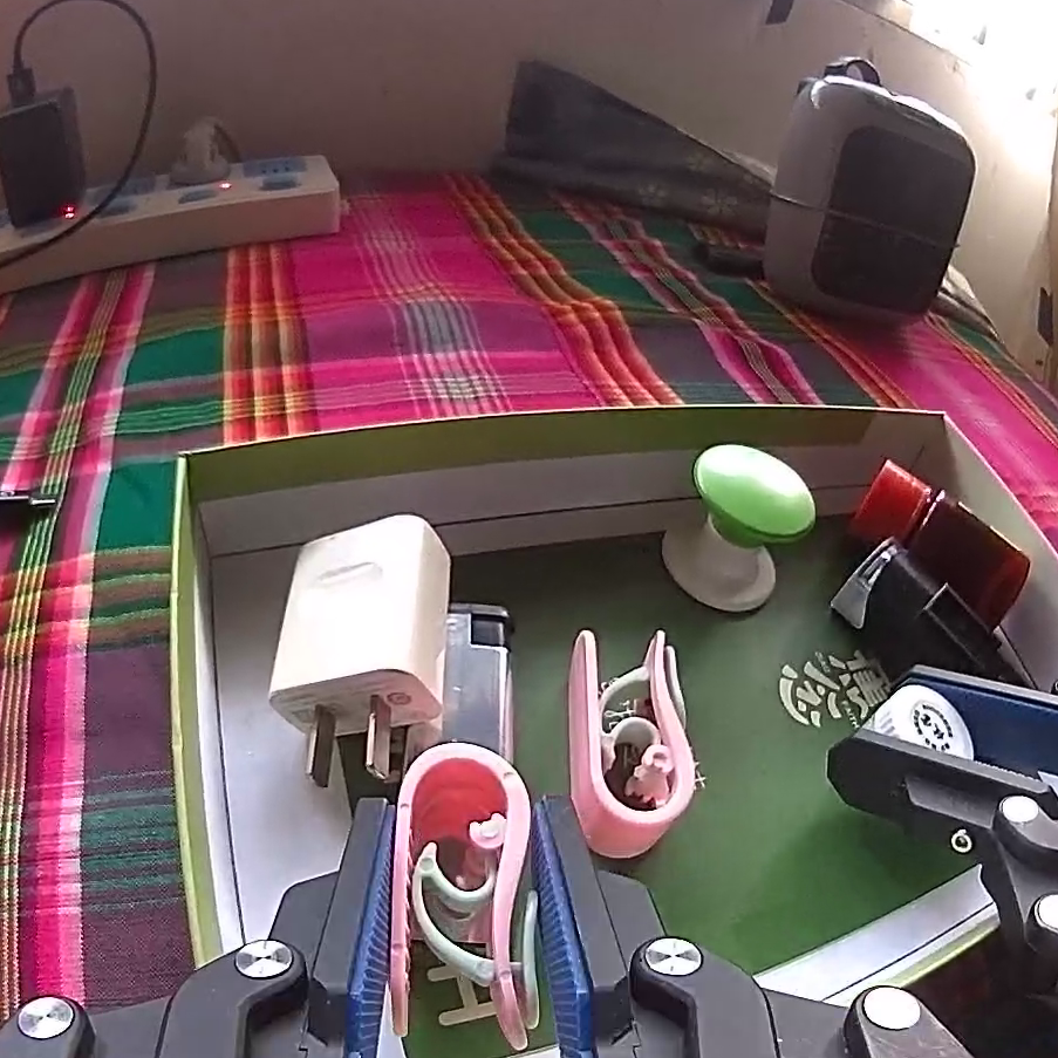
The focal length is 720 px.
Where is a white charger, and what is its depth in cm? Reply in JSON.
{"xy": [364, 612], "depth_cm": 14.2}
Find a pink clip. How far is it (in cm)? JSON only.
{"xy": [644, 744], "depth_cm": 14.1}
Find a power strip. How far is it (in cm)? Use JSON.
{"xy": [260, 199], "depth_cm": 29.6}
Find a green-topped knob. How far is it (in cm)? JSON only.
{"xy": [755, 500], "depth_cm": 16.6}
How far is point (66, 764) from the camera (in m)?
0.144
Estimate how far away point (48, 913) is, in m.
0.123
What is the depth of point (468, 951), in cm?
10.5
